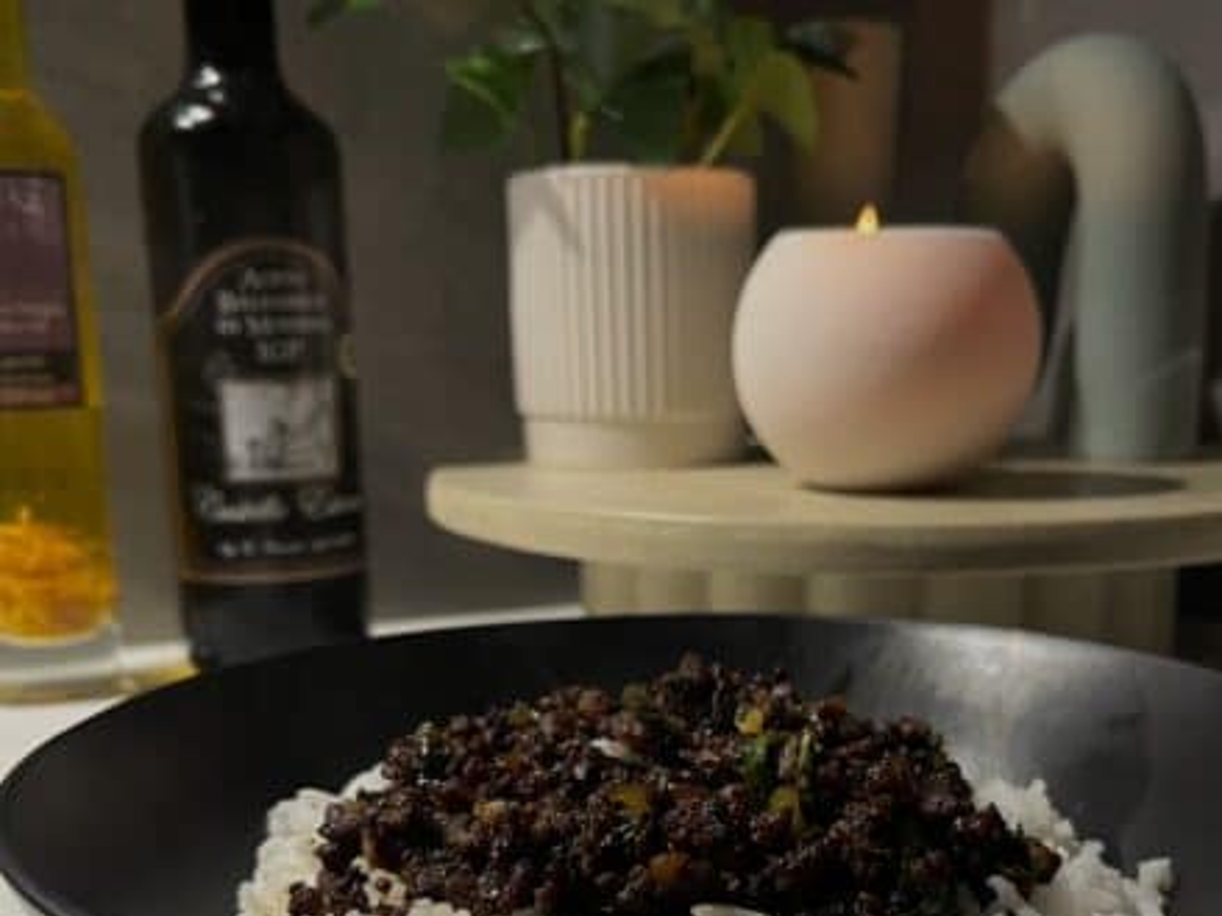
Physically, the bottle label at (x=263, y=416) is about 105mm in length.
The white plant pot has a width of 96mm.
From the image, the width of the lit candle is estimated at 91mm.
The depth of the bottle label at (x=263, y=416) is 793mm.
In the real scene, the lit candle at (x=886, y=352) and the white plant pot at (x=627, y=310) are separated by 112mm, point to point.
